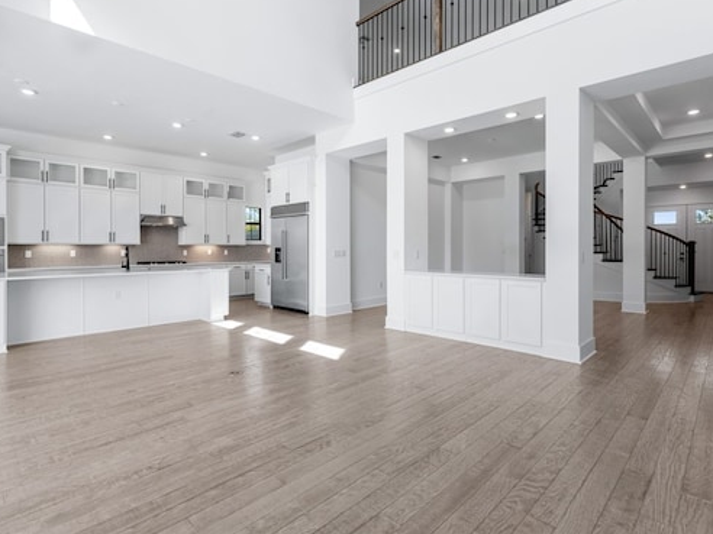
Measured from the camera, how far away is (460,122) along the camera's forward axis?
5.19 m

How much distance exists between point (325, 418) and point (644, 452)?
1936mm

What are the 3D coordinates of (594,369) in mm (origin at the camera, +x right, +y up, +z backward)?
(2302, -988, -3988)

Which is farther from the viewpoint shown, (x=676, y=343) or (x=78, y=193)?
(x=78, y=193)

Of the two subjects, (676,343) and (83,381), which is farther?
(676,343)

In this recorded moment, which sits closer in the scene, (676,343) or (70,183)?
(676,343)

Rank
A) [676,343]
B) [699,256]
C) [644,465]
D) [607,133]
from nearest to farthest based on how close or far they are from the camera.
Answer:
[644,465] → [676,343] → [607,133] → [699,256]

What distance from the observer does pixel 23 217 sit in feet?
21.9

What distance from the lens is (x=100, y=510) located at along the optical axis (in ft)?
6.05

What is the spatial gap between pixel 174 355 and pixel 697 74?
596 cm

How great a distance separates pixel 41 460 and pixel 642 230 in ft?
29.3

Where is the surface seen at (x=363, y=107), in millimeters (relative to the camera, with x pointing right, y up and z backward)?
(93, 2497, -6214)

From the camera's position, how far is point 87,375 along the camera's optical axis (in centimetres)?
378

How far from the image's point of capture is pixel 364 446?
2.45 meters

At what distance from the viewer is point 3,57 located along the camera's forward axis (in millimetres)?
3950

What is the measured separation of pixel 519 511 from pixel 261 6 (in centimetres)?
570

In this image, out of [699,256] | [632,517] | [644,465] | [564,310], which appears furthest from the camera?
[699,256]

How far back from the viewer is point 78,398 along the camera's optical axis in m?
3.22

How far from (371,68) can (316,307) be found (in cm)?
461

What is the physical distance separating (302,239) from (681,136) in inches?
279

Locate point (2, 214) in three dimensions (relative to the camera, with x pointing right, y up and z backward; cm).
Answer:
(-570, 85, -634)

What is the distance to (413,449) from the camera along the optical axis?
2.42 m

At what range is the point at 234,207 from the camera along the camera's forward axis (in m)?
9.58
